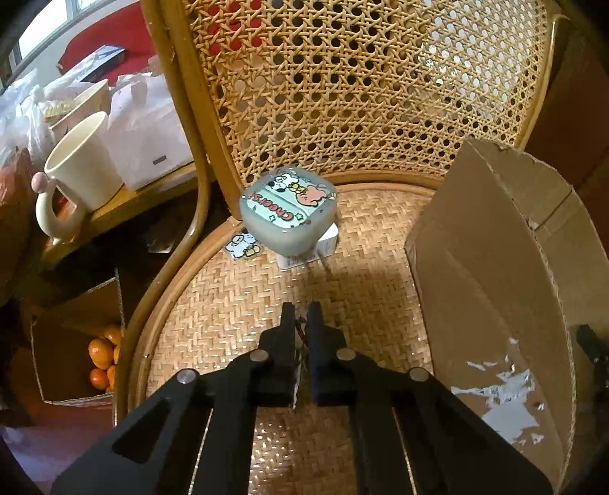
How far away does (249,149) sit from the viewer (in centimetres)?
15.5

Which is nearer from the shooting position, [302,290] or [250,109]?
[250,109]

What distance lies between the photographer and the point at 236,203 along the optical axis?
0.185 meters

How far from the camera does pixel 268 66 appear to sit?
0.116 meters

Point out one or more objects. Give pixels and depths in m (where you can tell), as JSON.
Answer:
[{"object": "woven chair seat", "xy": [228, 304], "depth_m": 0.158}, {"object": "cream mug", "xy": [82, 171]}, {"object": "keys", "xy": [301, 335]}, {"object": "pale cartoon case", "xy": [288, 211], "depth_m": 0.134}, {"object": "cartoon sticker", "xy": [244, 245], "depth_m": 0.183}, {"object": "cardboard box", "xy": [495, 266], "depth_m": 0.083}]

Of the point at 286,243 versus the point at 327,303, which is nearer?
the point at 286,243

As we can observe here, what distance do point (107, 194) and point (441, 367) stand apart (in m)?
0.351

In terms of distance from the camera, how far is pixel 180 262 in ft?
0.571

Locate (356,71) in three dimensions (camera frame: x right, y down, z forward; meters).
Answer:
(0.039, -0.127, 0.130)

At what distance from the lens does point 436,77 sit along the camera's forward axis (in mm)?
129

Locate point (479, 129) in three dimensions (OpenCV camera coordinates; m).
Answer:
(0.174, -0.116, 0.157)

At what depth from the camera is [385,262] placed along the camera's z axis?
0.177 metres

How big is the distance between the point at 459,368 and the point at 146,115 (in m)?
0.306

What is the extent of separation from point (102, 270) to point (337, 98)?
0.426m

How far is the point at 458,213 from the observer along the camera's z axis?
0.359ft

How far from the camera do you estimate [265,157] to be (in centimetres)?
16.6

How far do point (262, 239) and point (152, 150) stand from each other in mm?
155

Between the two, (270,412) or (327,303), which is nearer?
(270,412)
